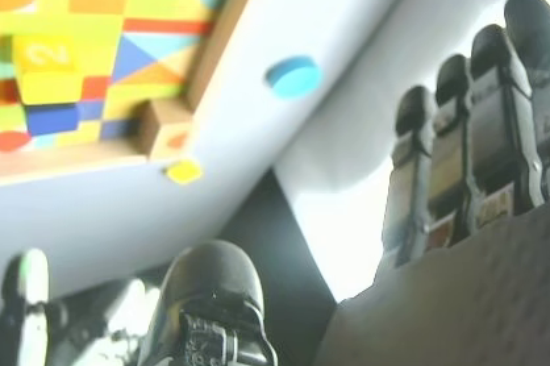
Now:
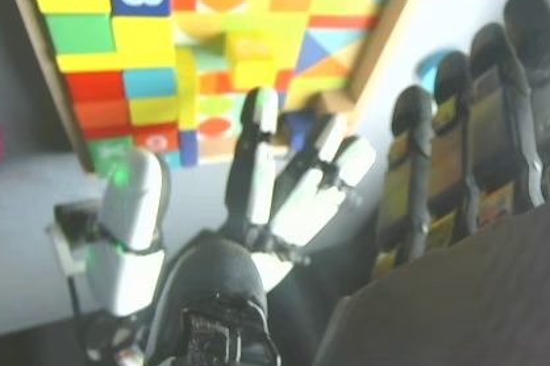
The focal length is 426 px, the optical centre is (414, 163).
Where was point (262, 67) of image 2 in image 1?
[63, 77]
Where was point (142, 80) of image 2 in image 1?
out of view
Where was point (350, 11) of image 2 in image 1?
[177, 15]
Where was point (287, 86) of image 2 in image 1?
[104, 94]
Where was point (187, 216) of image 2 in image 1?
out of view
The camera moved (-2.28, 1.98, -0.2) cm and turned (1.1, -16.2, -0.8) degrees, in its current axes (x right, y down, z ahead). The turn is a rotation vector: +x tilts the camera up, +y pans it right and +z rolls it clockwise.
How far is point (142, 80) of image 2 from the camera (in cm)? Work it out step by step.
Match in image 1: out of view, so can't triangulate
Depth by eye ≈ 26.5 cm
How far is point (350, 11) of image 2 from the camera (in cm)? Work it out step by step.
Match in image 1: (177, 15)
Lens distortion: small
Corrected for the turn = (177, 15) rotated by (-1.1, 16.2, 0.8) degrees = (319, 37)
Parallax in x = 319 − 350 = -31 px
Pixels from centre = 319 − 414 = -95 px
Depth = (focal length × move right − pixels from centre × move ahead) ÷ parallax = (426 × (-2.28) − (-95) × (-0.2)) ÷ (-31) = (-971.28 − 19) ÷ (-31) = -990.28 ÷ (-31) = 31.9 cm
